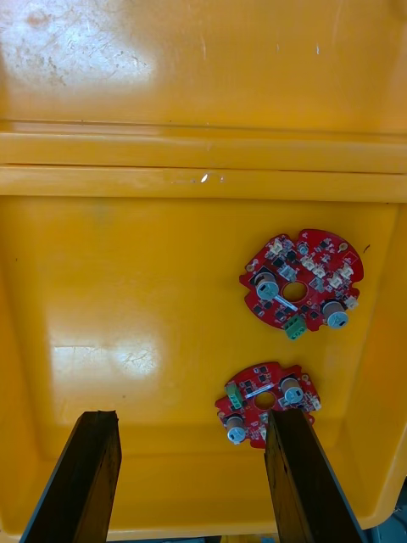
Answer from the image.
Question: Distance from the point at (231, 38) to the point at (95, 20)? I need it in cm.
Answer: Taking depth into account, the point at (95, 20) and the point at (231, 38) are 8.3 cm apart.

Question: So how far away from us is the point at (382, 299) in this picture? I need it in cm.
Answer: The range from the camera to the point at (382, 299) is 27.0 cm.

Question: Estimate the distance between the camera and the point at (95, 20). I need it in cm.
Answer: The point at (95, 20) appears at a camera distance of 19.6 cm.

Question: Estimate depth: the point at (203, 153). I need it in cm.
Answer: The point at (203, 153) lies at roughly 16.7 cm from the camera.

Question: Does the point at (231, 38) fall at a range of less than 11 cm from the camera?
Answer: No

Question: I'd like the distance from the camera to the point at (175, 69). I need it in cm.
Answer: Looking through the camera, the point at (175, 69) is about 20.8 cm away.

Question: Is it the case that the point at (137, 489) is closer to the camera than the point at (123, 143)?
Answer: No

